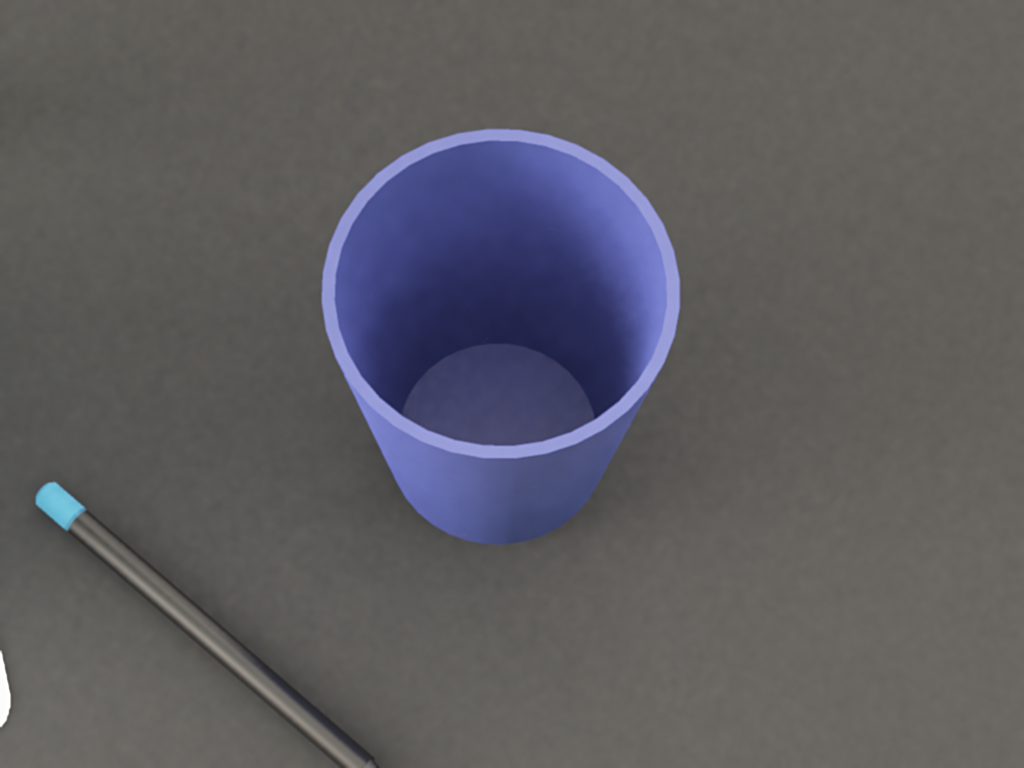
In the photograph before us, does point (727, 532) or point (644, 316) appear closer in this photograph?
point (644, 316)

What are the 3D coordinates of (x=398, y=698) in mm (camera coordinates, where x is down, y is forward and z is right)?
(82, 730, -30)

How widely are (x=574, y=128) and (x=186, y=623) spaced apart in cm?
18.0

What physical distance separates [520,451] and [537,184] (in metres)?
0.078

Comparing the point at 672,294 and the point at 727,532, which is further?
the point at 727,532

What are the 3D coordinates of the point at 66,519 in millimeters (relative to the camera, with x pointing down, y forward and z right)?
(36, 739, -118)

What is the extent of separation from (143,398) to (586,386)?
0.120 m

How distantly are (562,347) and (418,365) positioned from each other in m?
0.039

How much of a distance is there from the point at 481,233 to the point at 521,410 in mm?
64

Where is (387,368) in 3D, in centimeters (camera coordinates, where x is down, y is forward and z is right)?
(-0.4, 73.0, -3.2)

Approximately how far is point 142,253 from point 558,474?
16.2cm

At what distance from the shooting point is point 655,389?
0.762m

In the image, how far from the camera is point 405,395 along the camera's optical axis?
2.472 ft

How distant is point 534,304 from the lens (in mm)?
741

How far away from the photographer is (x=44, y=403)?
0.759 m

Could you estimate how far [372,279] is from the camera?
0.695m

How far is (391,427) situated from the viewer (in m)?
0.653

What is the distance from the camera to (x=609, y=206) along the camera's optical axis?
26.82 inches

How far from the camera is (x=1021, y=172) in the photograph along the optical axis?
31.01 inches

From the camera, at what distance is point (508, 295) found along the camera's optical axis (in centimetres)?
74.0
